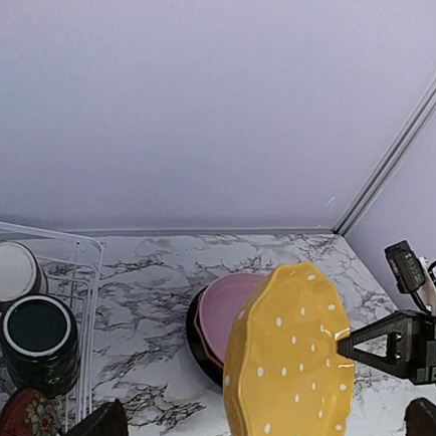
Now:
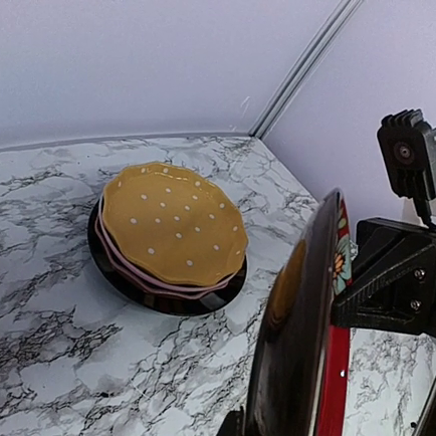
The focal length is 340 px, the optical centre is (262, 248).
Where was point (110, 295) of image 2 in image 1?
[198, 378]
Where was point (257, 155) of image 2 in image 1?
[339, 253]
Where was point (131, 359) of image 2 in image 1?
[209, 433]
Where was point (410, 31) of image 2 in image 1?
out of view
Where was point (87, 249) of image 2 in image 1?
[183, 336]
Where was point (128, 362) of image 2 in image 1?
[206, 435]
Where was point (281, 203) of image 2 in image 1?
[358, 302]
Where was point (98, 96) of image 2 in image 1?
[198, 196]
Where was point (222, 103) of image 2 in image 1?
[309, 204]
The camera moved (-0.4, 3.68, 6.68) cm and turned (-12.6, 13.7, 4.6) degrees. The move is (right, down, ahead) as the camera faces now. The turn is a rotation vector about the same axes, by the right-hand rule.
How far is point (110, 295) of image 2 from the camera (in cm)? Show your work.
In image 1: (198, 378)
Lens distortion: too large to triangulate
Depth by eye ≈ 36.4 cm
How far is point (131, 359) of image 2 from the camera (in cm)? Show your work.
In image 1: (209, 433)
Lens distortion: too large to triangulate
Depth by eye ≈ 33.1 cm
